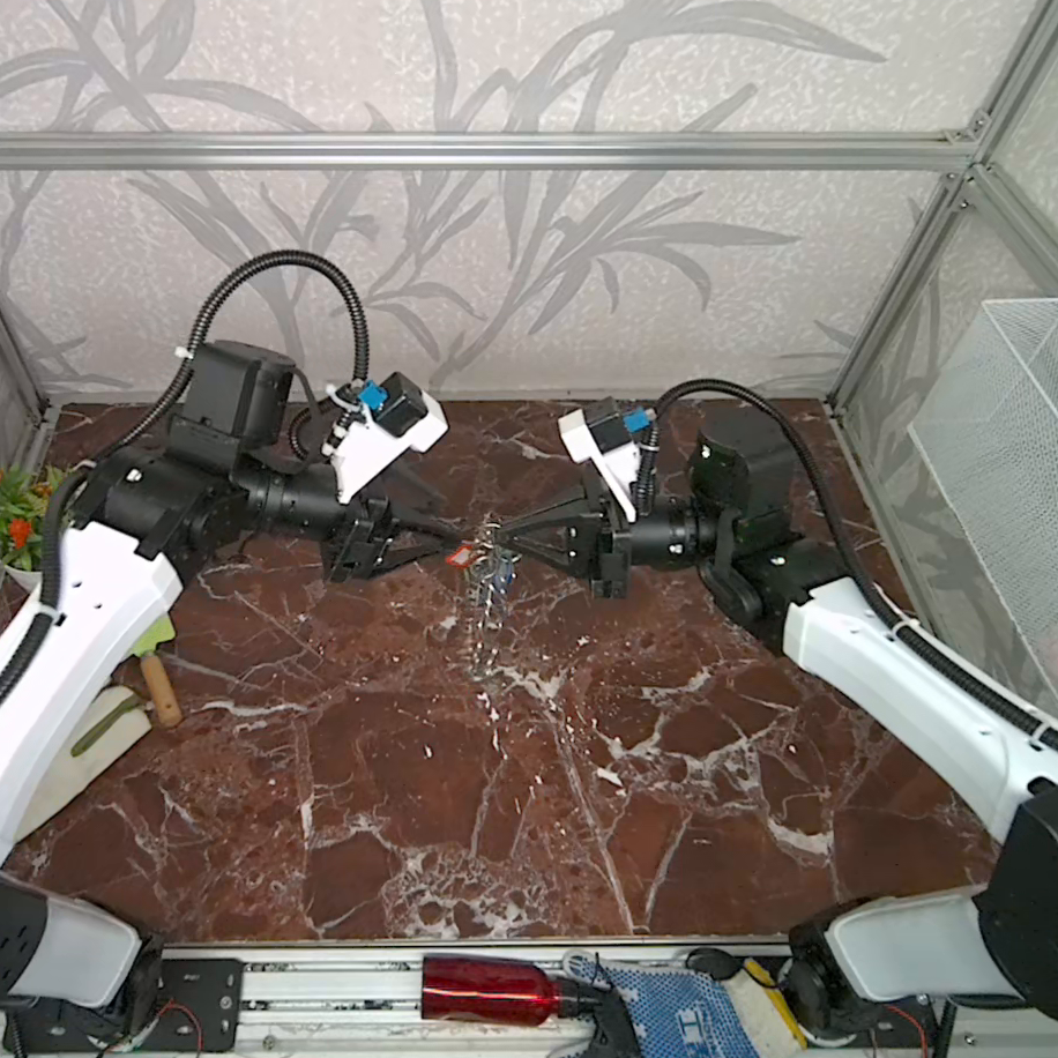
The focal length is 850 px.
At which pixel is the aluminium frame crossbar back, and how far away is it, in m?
(878, 151), 0.977 m
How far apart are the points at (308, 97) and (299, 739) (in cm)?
70.5
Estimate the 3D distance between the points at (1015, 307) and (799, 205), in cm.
31.3
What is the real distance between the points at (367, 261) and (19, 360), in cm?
51.3
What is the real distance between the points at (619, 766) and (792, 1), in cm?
81.2
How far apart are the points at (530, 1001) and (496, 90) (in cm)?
90.4
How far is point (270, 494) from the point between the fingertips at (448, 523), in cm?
15.1
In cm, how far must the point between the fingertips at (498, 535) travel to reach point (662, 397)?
17.1
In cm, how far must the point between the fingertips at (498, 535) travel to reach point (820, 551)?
24.1
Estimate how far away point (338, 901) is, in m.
0.812
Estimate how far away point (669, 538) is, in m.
0.667
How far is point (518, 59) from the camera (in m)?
0.917
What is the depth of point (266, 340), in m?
1.217
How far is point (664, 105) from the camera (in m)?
0.963
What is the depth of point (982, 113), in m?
0.943
